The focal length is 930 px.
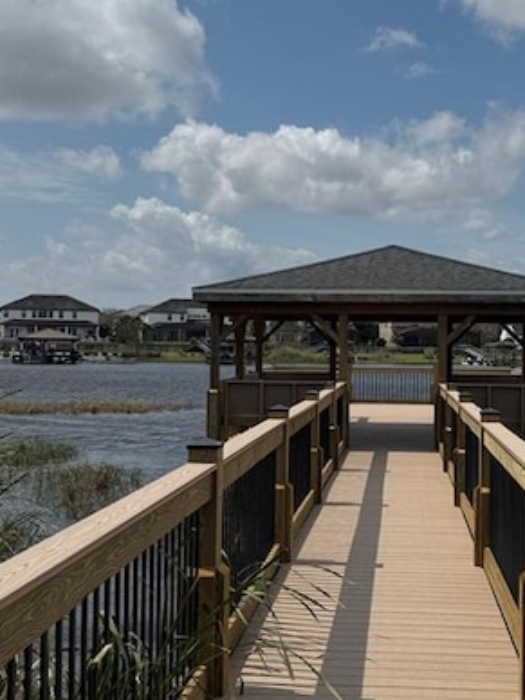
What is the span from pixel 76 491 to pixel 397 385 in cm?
902

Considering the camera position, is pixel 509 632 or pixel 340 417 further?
pixel 340 417

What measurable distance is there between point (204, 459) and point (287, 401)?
10.2 metres

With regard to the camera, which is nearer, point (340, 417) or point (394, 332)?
point (340, 417)

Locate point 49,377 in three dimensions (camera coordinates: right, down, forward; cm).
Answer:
(-1270, 169, 5869)

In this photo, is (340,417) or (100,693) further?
(340,417)

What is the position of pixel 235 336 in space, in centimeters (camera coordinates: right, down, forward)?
(-49, -25, 1826)

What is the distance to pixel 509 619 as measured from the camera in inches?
195

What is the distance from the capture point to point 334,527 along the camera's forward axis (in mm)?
7891

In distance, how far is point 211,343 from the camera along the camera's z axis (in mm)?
16217

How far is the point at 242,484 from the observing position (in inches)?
215

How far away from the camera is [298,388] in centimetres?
1448

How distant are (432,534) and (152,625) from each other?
14.3ft

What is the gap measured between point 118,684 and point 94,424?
88.0 ft

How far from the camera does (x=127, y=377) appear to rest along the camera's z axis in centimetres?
6180

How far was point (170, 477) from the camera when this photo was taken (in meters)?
3.78

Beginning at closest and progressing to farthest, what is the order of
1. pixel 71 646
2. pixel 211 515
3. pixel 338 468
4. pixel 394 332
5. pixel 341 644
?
pixel 71 646 < pixel 211 515 < pixel 341 644 < pixel 338 468 < pixel 394 332

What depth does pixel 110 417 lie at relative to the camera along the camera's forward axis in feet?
107

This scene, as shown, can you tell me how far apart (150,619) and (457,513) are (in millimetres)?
5389

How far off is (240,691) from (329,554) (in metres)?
2.66

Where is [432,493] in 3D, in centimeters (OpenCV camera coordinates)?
(176, 150, 959)

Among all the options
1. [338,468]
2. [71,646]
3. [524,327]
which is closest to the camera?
[71,646]

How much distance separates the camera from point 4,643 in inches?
81.6
